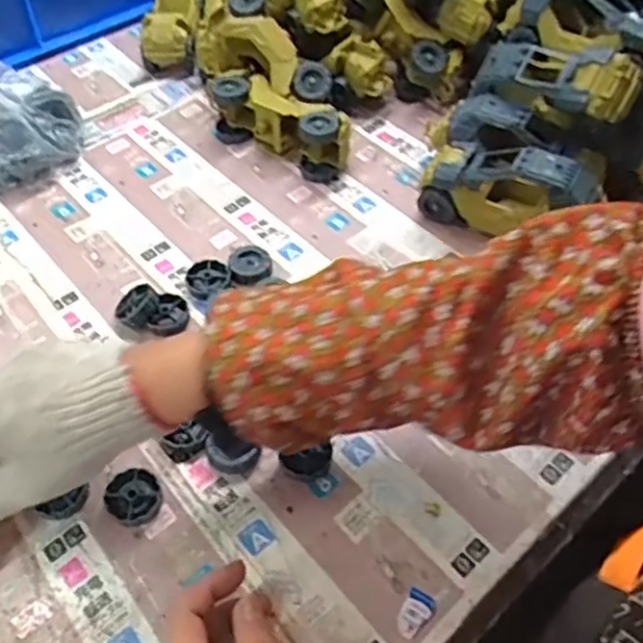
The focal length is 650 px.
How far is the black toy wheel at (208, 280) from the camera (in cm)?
57.6
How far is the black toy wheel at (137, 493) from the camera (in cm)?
45.5
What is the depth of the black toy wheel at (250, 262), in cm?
58.6
